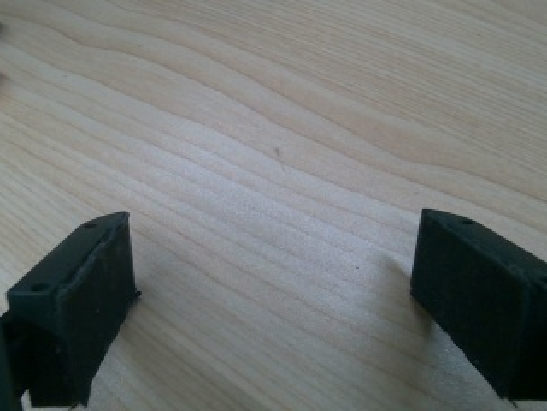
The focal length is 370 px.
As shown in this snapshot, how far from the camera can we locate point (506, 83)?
14.9 centimetres

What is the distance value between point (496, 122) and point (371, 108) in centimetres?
4.4

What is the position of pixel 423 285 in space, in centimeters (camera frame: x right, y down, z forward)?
(3.6, 1.9, 9.4)

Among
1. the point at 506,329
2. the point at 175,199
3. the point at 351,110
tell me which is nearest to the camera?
the point at 506,329

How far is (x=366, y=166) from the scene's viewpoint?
0.409ft

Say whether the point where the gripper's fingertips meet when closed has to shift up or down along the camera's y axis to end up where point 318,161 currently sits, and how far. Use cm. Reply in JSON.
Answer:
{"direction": "up", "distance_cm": 2.1}

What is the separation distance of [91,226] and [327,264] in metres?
0.06

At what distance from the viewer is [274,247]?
10.8cm

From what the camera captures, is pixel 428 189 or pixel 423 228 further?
pixel 428 189

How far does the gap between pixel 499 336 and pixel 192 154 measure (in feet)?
0.31

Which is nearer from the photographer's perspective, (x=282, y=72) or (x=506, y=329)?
(x=506, y=329)

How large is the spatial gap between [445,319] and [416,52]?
0.12 meters

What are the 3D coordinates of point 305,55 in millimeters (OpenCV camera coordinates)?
(12, -60, 150)

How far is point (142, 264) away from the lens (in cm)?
10.3

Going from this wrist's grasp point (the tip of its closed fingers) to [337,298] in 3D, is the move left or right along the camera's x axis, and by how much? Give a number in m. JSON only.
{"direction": "right", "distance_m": 0.018}

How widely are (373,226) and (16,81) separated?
0.14 metres

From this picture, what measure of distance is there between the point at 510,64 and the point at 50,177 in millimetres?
176

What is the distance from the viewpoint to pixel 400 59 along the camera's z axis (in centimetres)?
15.2

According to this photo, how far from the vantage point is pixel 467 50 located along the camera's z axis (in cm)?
15.7

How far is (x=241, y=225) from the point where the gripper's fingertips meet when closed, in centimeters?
0.9

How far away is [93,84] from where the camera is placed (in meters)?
0.14

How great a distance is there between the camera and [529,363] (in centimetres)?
6.4

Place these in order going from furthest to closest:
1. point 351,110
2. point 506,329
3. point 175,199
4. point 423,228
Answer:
1. point 351,110
2. point 175,199
3. point 423,228
4. point 506,329

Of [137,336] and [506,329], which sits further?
[137,336]

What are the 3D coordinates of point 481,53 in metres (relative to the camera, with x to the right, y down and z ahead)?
(0.083, -0.061, 0.156)

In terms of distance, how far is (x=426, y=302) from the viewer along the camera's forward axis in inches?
3.70

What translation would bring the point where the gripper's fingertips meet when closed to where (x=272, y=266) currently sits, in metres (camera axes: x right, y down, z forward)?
(0.000, 0.011, -0.007)
